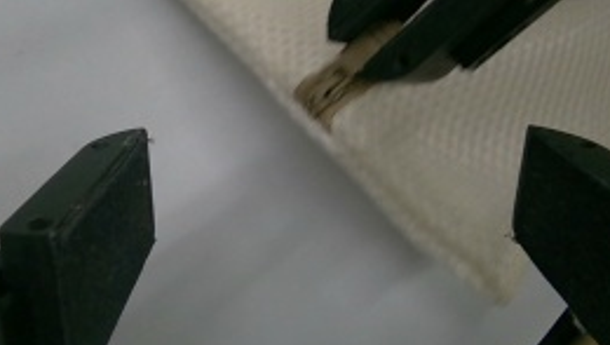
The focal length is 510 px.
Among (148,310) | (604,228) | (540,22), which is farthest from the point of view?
(540,22)

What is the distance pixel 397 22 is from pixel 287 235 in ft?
0.22

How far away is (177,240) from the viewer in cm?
13.8

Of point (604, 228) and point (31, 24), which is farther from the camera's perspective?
point (31, 24)

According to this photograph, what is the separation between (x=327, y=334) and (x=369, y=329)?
0.48 inches

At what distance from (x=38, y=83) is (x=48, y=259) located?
10.2 cm

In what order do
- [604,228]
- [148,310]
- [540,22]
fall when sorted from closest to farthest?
[604,228] → [148,310] → [540,22]

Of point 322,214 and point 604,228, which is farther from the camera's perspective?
point 322,214

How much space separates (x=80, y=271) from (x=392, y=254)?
103 mm

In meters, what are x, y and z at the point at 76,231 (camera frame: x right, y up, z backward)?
(-0.030, -0.008, -0.066)

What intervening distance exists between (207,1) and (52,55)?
0.170 feet

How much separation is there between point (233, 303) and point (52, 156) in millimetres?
64

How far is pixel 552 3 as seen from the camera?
0.10 m

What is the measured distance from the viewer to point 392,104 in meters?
0.15

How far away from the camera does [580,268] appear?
0.271ft

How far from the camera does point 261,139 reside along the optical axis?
158 mm

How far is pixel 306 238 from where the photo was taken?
0.15m

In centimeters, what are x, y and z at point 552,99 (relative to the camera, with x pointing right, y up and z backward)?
(9.0, 2.7, -18.8)

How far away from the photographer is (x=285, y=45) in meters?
0.16

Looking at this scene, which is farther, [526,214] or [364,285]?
[364,285]

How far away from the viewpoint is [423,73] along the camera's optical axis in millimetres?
114

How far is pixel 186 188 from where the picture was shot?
144 mm

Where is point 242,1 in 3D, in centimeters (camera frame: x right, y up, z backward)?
(-2.2, 5.9, -17.1)
